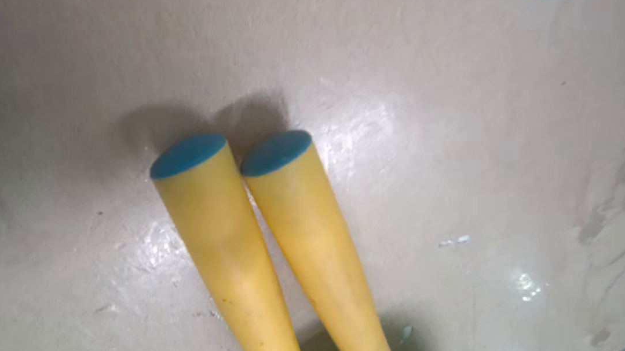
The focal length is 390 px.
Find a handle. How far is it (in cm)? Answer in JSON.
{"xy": [193, 174], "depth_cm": 11.2}
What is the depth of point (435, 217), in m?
0.17
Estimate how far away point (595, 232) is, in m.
0.20
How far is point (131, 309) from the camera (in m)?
0.15
